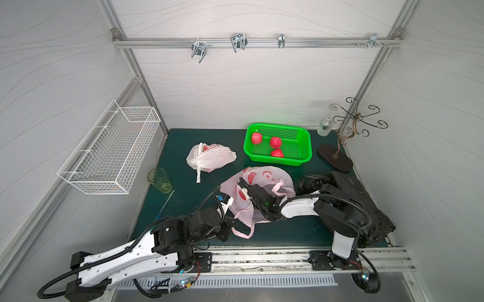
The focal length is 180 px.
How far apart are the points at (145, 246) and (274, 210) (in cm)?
41.1
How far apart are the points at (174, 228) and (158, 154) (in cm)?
79.1
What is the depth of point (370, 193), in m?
1.001
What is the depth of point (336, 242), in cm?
59.2
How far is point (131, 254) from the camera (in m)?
0.461
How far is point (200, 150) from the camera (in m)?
0.981
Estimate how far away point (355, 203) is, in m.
0.509
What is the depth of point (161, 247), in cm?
46.7
